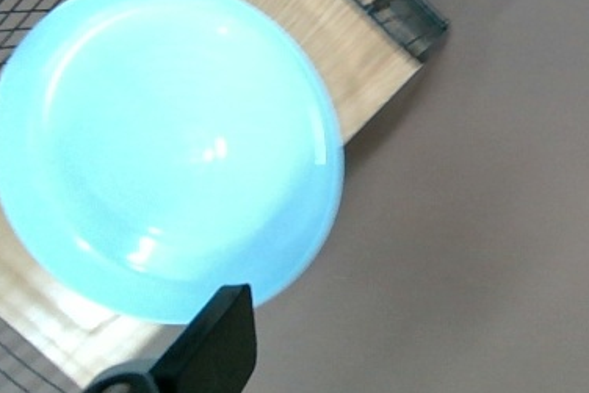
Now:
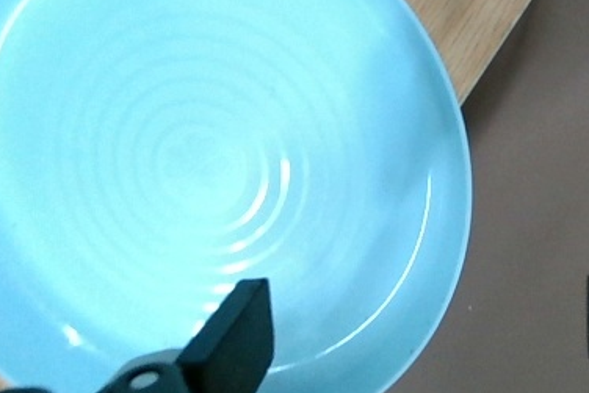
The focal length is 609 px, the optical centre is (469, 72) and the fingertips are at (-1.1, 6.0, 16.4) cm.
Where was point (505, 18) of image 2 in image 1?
[379, 99]
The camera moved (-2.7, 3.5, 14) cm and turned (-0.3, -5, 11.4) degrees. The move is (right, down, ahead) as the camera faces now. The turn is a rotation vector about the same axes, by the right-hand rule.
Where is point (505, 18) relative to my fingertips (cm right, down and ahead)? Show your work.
In image 1: (379, 99)
Lens distortion: small
With the camera's turn undone = (379, 99) rotated by (0.3, 5, -11.4) degrees = (439, 107)
Shift in y = 107 − 18 = 89 px
Pixels from centre = 107 − 72 = 35 px
Depth = (focal length × move down − pixels from centre × move ahead) / shift = (609 × 3.5 − 35 × 14) / 89 = (2131.5 − 490) / 89 = 1641.5 / 89 = 18.4 cm
Right of the camera = (x − centre x) × depth / focal length = (505 − 469) × 18.4 / 609 = 1.1 cm
Down from the camera = (y − centre y) × depth / focal length = (18 − 72) × 18.4 / 609 = -1.6 cm
Offset = (right, down, depth) − fingertips = (1.1, -1.6, 18.4) − (-1.1, 6.0, 16.4) = (2.2, -7.6, 2.0) cm
If I closed now, would that point be between the fingertips? no
